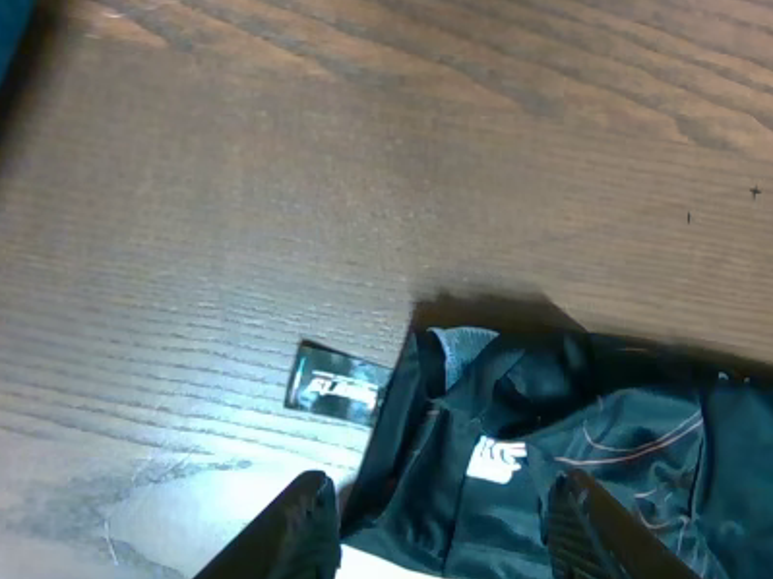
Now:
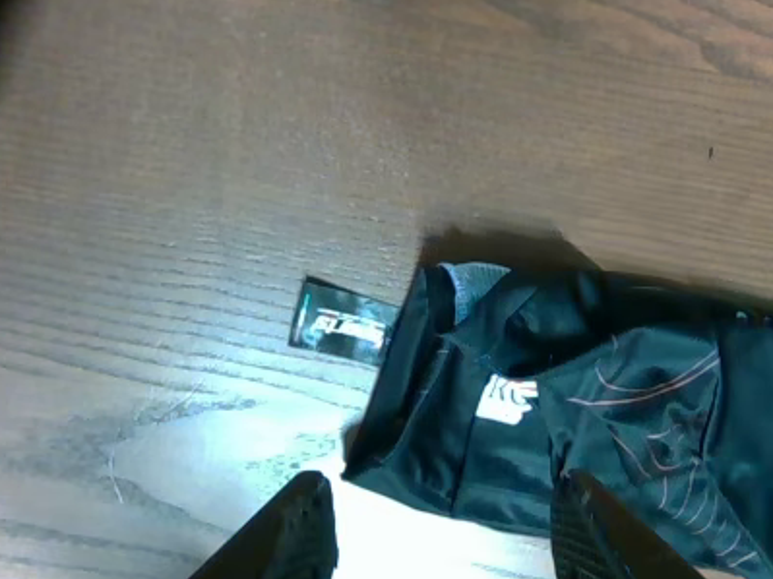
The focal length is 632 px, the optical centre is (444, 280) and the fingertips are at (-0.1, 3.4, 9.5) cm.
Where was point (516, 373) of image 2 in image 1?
[505, 435]
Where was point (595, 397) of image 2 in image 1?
[583, 457]
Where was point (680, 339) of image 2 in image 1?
[665, 400]
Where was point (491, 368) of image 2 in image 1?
[480, 430]
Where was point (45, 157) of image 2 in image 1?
[54, 228]
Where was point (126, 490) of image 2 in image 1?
[121, 552]
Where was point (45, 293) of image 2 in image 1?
[49, 357]
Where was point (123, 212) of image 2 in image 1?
[127, 279]
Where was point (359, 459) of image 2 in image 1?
[352, 520]
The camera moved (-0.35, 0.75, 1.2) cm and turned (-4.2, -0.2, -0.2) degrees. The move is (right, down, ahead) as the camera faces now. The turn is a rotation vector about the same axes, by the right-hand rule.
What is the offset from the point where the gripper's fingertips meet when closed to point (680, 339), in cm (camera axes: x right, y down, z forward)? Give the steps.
Same point in image 1: (665, 400)
Lens distortion: small, but the shift is too small to rely on once the turn is undone
Depth by eye ≈ 27.8 cm
Right of the camera = (x − centre x) × depth / focal length = (680 − 444) × 27.8 / 632 = 10.4 cm
Down from the camera = (y − centre y) × depth / focal length = (339 − 280) × 27.8 / 632 = 2.6 cm
From the fingertips = (right, down, depth) − fingertips = (10.4, 2.6, 27.8) − (-0.1, 3.4, 9.5) = (10.5, -0.8, 18.3) cm
Would the fingertips close on that exact spot? no
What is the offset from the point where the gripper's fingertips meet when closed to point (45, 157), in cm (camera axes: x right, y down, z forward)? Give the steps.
Same point in image 1: (54, 228)
Lens distortion: small
Without the rotation = (54, 228) rotated by (4.2, 0.2, 0.2) degrees = (54, 180)
Disparity in y = 180 − 157 = 23 px
Pixels from centre = 180 − 280 = -100 px
Depth = (focal length × move down − pixels from centre × move ahead) / disparity = (632 × 0.75 − (-100) × 1.2) / 23 = (474 − (-120)) / 23 = 594 / 23 = 25.8 cm
Right of the camera ≈ -16.5 cm
Down from the camera ≈ -5.1 cm
From the fingertips = (right, down, depth) − fingertips = (-16.5, -5.1, 25.8) − (-0.1, 3.4, 9.5) = (-16.4, -8.5, 16.3) cm
Would the fingertips close on that exact spot? no
